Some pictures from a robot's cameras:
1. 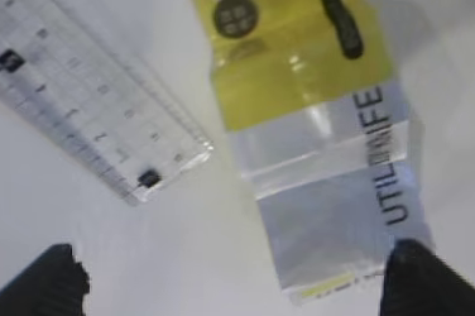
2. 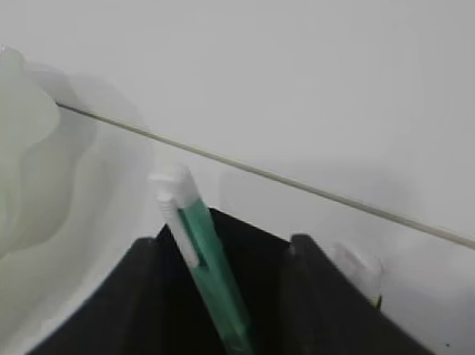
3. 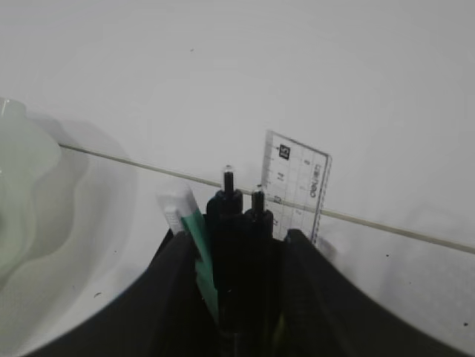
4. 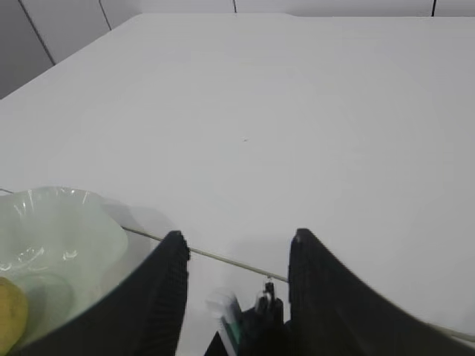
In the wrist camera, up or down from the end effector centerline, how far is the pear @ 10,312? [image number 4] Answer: Go 6 in down.
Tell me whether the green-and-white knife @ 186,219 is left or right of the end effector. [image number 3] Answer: The green-and-white knife @ 186,219? left.
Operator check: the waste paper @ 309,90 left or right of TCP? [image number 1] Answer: It's right for the waste paper @ 309,90.
